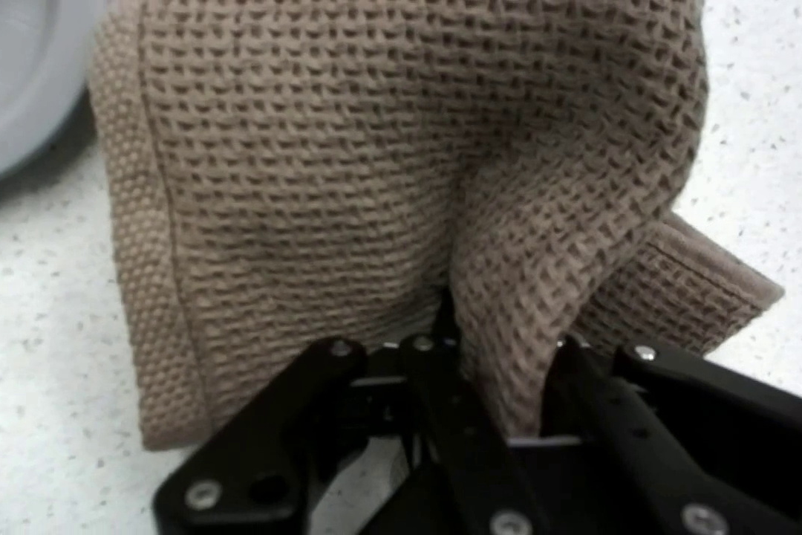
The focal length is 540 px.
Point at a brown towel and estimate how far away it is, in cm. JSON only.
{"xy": [372, 149], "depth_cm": 12.2}
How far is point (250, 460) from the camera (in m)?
0.089
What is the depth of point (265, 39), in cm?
11.2
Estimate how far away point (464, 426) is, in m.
0.090
